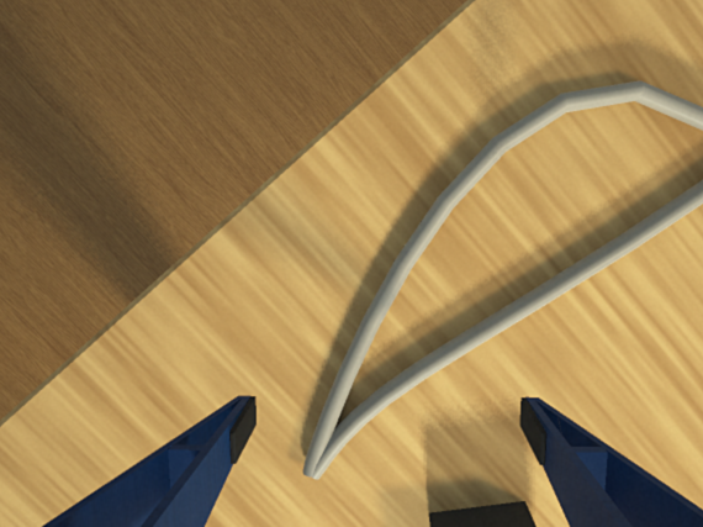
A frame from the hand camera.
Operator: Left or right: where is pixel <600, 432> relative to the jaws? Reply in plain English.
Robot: Right, judging by the image.
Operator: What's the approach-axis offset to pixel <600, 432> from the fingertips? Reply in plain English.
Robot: Approximately 0.038 m.
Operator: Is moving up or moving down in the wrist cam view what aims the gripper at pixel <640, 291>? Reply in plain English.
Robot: That's a move up.
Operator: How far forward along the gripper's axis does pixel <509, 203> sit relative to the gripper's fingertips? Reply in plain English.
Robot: Pixel <509, 203>: 0.038 m.
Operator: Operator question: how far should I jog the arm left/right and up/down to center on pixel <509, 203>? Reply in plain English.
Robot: The move is 0.041 m to the right and 0.054 m up.
